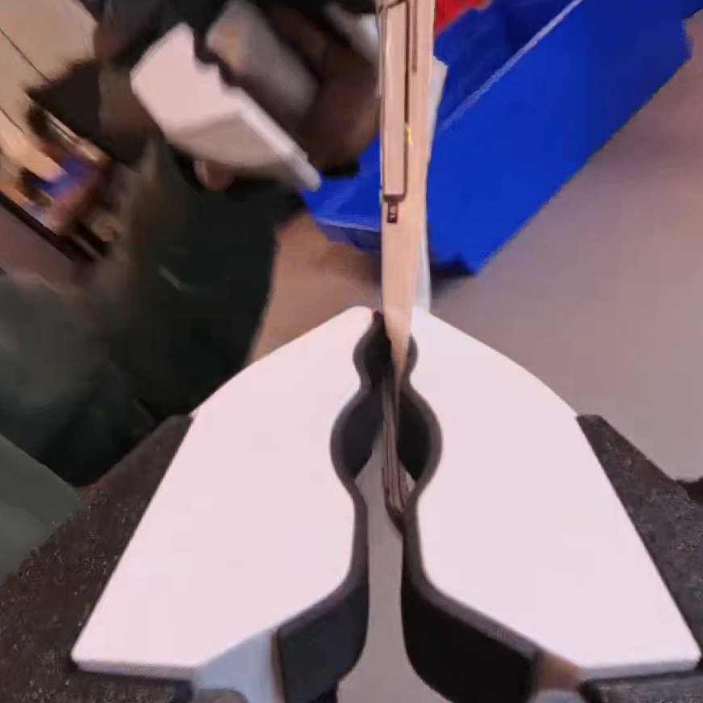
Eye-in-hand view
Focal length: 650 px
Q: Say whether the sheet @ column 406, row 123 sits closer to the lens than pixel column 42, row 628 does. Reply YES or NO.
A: NO
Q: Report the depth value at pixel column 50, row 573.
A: Roughly 7 cm from the viewpoint.
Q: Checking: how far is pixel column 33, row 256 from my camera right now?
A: It's 88 cm away.
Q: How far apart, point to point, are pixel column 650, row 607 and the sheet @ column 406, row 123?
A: Roughly 8 cm in a straight line.
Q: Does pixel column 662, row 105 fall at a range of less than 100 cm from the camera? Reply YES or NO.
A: YES
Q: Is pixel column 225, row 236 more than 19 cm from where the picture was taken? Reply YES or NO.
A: YES
